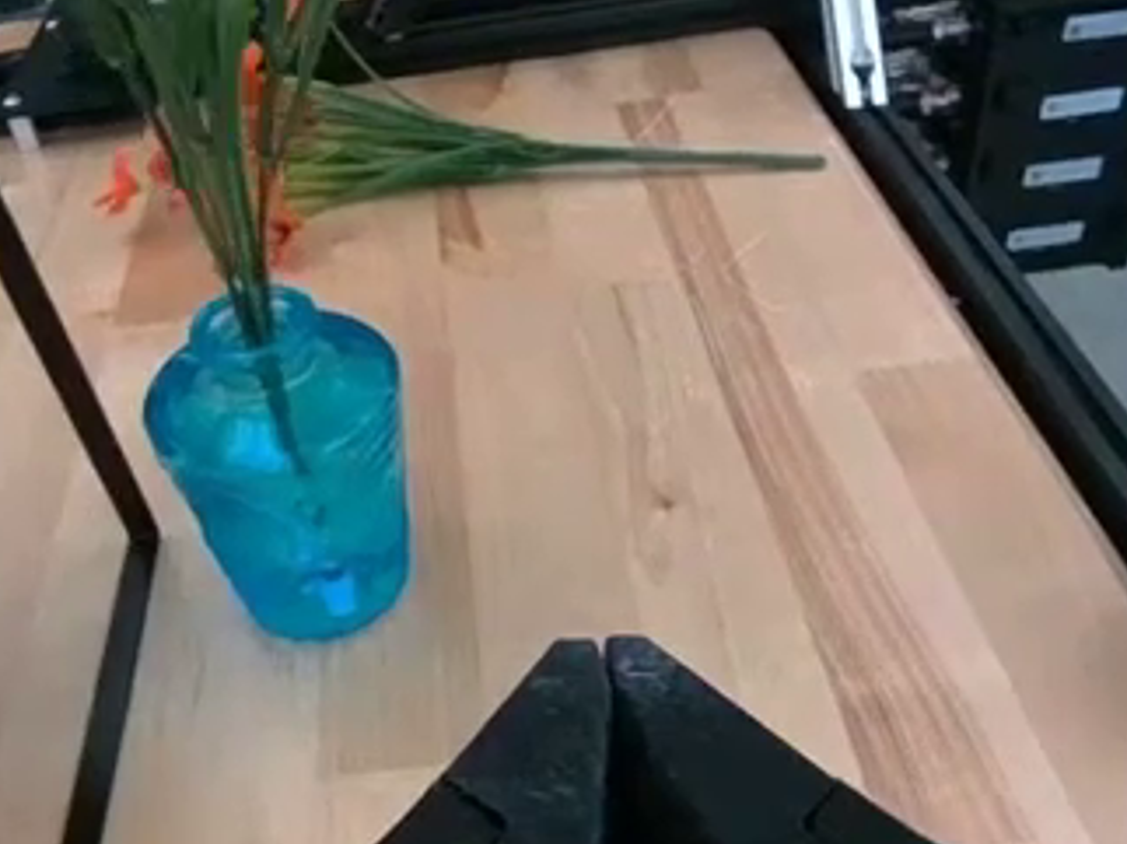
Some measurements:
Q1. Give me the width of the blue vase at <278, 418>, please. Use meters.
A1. 0.062 m

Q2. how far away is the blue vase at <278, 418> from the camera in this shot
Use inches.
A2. 11.6 in

